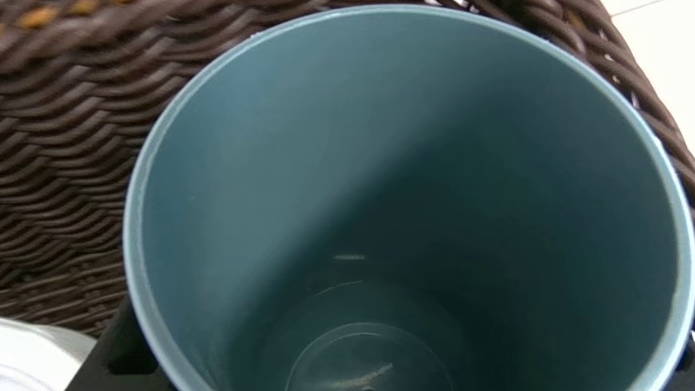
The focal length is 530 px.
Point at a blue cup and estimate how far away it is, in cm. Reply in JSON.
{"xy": [412, 257], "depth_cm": 13.4}
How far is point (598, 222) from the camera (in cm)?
8.1
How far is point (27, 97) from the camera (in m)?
0.13
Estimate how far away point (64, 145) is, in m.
0.15
